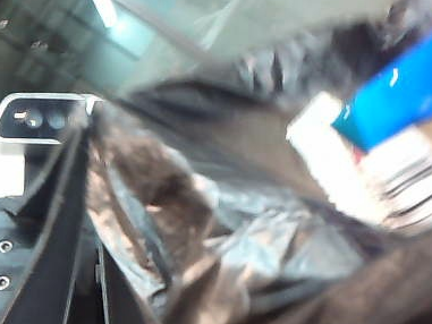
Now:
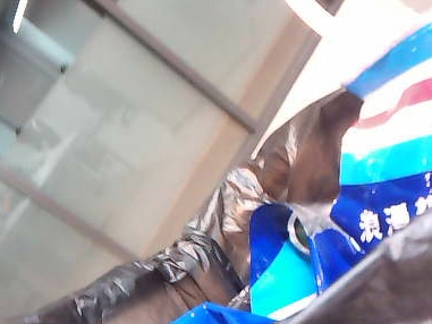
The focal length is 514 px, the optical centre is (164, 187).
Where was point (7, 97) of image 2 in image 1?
out of view
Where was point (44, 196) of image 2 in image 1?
[214, 61]
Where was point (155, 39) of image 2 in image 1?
out of view
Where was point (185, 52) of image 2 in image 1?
out of view
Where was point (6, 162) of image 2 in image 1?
[175, 26]
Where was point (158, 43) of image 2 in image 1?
out of view
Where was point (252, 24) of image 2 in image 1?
out of view
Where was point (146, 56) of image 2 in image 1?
out of view
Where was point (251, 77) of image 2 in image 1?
out of view
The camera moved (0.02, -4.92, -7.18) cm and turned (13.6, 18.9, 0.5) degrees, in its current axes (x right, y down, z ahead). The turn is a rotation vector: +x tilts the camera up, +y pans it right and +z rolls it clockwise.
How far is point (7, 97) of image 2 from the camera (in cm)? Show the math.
Match in image 1: out of view, so can't triangulate
Estimated depth ≈ 283.2 cm
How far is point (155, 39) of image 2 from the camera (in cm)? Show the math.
Match in image 1: out of view, so can't triangulate
Estimated depth ≈ 284.7 cm
